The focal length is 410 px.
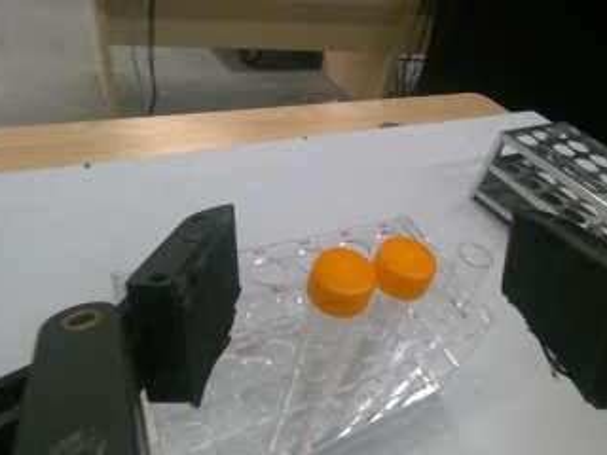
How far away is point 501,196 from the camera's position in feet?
1.214

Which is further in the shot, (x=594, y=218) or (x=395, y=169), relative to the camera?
(x=395, y=169)

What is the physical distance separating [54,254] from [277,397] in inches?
7.64

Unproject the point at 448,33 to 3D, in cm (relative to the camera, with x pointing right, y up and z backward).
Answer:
(49.2, 65.8, -136.0)

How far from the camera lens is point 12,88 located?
5.606 feet

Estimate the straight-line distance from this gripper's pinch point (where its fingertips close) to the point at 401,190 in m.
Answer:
0.288

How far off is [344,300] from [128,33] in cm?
148.6

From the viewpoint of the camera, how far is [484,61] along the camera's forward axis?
4.206ft

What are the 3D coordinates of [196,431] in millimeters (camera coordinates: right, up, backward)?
(-35, -67, -136)

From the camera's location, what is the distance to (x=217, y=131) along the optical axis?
1.456 feet

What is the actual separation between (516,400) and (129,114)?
171.2cm

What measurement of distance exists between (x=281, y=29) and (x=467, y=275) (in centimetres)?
159.0

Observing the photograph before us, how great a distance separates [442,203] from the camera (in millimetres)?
379

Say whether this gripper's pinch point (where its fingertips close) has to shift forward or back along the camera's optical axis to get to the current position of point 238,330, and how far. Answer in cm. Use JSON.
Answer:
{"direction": "forward", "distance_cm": 5.5}

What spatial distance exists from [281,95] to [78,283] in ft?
6.294

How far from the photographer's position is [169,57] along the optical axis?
215.9 cm

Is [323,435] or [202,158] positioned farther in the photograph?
[202,158]

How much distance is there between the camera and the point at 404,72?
5.999 feet

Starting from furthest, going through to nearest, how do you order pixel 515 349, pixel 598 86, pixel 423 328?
pixel 598 86 > pixel 515 349 > pixel 423 328

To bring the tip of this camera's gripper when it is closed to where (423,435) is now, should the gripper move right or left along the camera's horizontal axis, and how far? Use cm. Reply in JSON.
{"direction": "right", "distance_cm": 4.8}

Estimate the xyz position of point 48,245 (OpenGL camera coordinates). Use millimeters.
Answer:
(-162, -11, -272)

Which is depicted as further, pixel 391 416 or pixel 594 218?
pixel 594 218

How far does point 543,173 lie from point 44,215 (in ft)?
1.332

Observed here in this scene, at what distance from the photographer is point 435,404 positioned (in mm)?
231

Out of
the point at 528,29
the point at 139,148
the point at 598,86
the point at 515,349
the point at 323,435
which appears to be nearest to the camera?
the point at 323,435

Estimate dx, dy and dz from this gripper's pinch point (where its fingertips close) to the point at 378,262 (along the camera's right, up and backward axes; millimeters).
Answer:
(8, -10, -27)

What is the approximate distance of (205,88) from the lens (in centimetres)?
197.5
